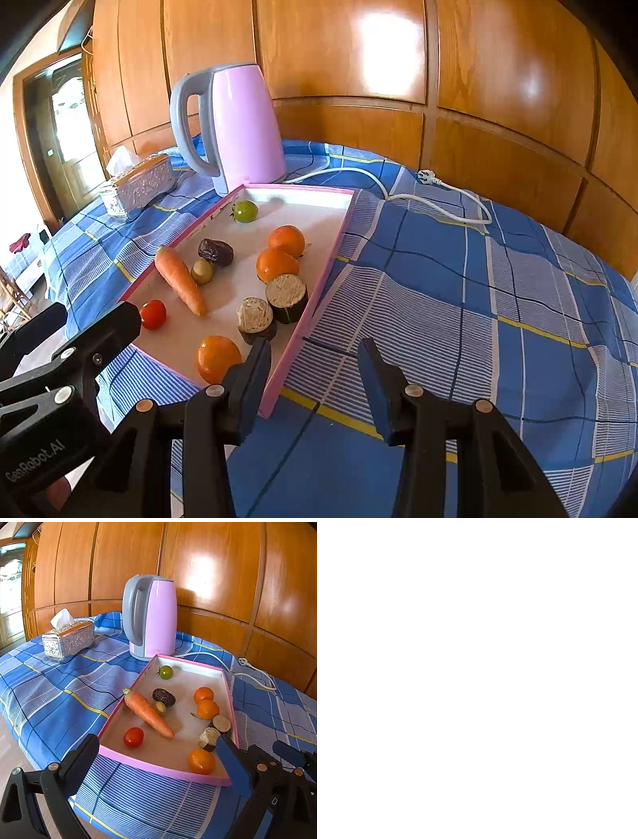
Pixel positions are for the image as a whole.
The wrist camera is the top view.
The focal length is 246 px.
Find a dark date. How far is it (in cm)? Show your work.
Location: (215, 251)
Edge pixels: (210, 262), (222, 240)
Size in the image = sqrt((222 - 210)**2 + (262 - 240)**2) = 25 px
Real size ~ 2.6 cm
Distance = focal length * real size / size in the image = 246 * 2.6 / 25 = 25.6 cm
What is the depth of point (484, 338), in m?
0.183
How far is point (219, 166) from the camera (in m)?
0.349
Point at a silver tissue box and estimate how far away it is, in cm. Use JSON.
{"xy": [137, 184], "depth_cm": 39.1}
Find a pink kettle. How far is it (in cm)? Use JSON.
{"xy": [234, 127], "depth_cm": 31.0}
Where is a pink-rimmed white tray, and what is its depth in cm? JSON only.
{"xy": [343, 223], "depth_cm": 26.0}
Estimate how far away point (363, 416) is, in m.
0.145
